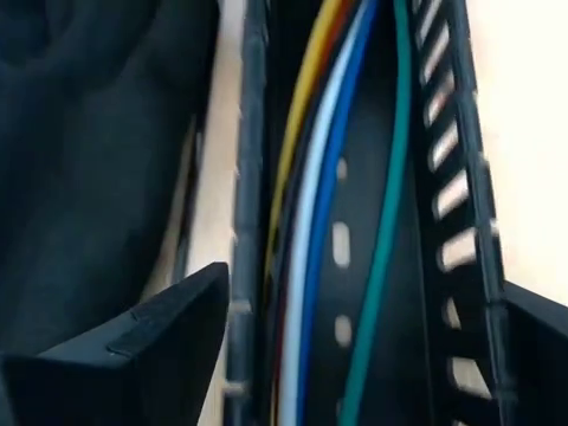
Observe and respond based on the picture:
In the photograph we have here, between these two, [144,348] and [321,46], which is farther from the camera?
[321,46]

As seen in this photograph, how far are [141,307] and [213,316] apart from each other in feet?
0.065

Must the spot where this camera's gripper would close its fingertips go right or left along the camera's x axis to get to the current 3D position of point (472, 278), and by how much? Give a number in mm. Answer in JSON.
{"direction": "right", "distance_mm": 24}

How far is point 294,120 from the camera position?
116 mm

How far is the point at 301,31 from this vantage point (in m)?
0.133

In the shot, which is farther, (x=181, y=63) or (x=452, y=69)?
(x=181, y=63)

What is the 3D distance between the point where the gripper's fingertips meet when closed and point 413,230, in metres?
0.026

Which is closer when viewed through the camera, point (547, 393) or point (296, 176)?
point (547, 393)

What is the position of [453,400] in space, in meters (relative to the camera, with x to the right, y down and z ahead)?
(0.042, 0.047, 0.091)

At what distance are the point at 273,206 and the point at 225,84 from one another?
54mm

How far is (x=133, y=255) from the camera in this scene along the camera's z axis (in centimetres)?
10.9

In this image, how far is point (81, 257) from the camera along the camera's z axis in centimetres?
10.8

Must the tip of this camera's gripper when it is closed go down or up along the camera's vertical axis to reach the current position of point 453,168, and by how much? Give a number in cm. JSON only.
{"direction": "up", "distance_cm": 3.2}

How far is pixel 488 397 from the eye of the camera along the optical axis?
78 millimetres

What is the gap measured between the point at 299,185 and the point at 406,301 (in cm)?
4.5

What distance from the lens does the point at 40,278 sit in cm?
10.7

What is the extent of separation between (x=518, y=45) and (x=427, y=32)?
0.045 meters

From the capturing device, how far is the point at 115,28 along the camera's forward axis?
5.10 inches

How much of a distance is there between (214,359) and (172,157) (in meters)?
0.061

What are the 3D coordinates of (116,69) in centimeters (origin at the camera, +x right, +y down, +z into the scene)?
(-5.3, -4.6, 12.7)

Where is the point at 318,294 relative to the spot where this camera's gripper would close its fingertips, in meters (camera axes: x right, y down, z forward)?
(-0.008, 0.003, 0.002)

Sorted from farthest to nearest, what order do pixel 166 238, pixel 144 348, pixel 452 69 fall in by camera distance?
pixel 166 238
pixel 452 69
pixel 144 348

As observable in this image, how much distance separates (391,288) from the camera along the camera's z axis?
0.109 meters

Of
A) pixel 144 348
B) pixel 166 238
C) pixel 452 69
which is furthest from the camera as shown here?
pixel 166 238

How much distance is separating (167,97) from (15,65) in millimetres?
45

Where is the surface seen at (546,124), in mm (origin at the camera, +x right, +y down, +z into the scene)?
(87, -29, 121)

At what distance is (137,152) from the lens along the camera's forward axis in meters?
0.117
